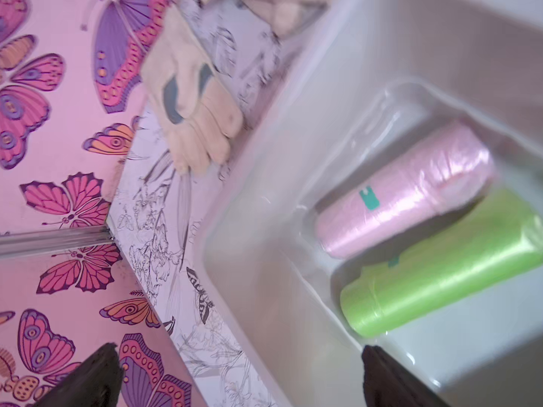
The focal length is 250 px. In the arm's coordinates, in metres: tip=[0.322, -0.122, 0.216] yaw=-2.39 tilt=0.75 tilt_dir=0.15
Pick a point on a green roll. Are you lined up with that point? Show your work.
Green roll: pixel (499, 241)
Going straight down, the gripper lands at: (362, 260)
Gap right in the image ~ 0.091 m
Gap up in the image ~ 0.030 m
Image right, in the arm's axes = (cos(yaw), sin(yaw)) = (cos(-2.39), sin(-2.39)) = (-0.731, -0.683)
Image up, in the arm's axes = (-sin(yaw), cos(yaw)) = (0.683, -0.731)
Move = gap right * image right + gap up * image up = 0.091 * (-0.731, -0.683) + 0.030 * (0.683, -0.731) = (-0.046, -0.084) m
Goal = tip + move = (0.322, -0.122) + (-0.046, -0.084) = (0.276, -0.206) m
Distance to move = sqrt((-0.046)**2 + (-0.084)**2) = 0.096 m
Lined up (within 0.02 m)? 0.096 >= 0.02, so no
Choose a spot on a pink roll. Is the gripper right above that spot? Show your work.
Pink roll: pixel (427, 184)
Going straight down, the gripper lands at: (362, 260)
Gap right in the image ~ 0.051 m
Gap up in the image ~ 0.068 m
Image right, in the arm's axes = (cos(yaw), sin(yaw)) = (cos(-2.39), sin(-2.39)) = (-0.731, -0.683)
Image up, in the arm's axes = (-sin(yaw), cos(yaw)) = (0.683, -0.731)
Move = gap right * image right + gap up * image up = 0.051 * (-0.731, -0.683) + 0.068 * (0.683, -0.731) = (0.009, -0.085) m
Goal = tip + move = (0.322, -0.122) + (0.009, -0.085) = (0.331, -0.207) m
Distance to move = sqrt(0.009**2 + (-0.085)**2) = 0.085 m
Lined up (within 0.02 m)? 0.085 >= 0.02, so no
